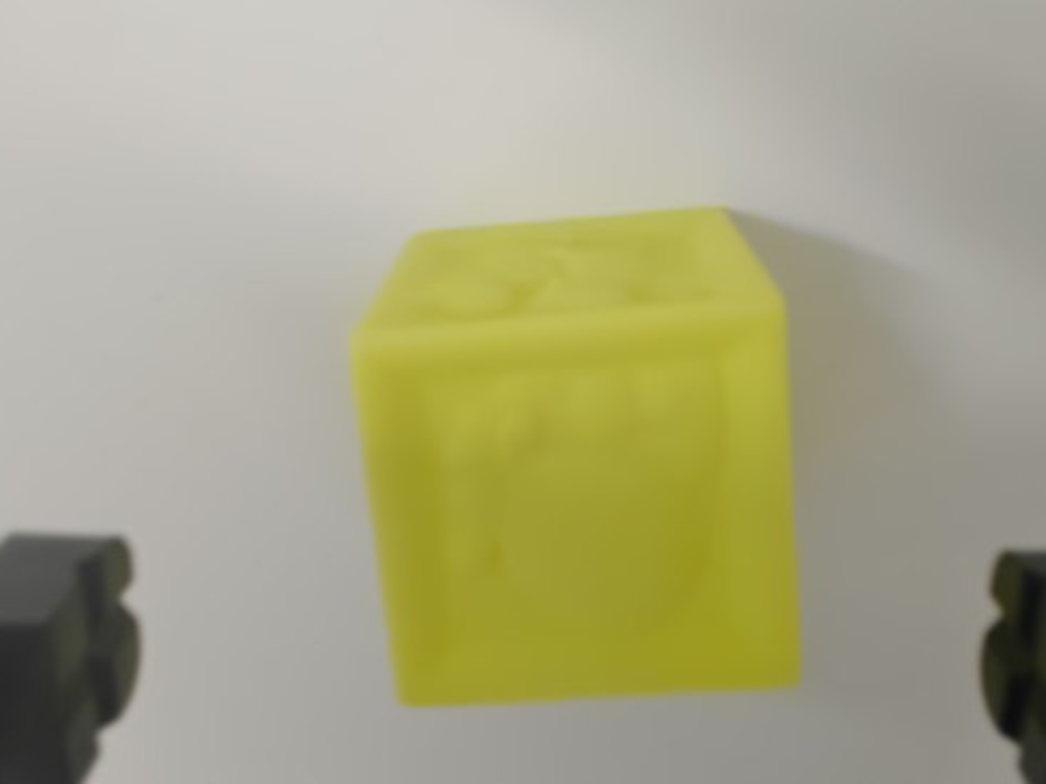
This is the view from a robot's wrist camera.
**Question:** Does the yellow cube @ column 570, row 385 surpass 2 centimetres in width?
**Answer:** Yes.

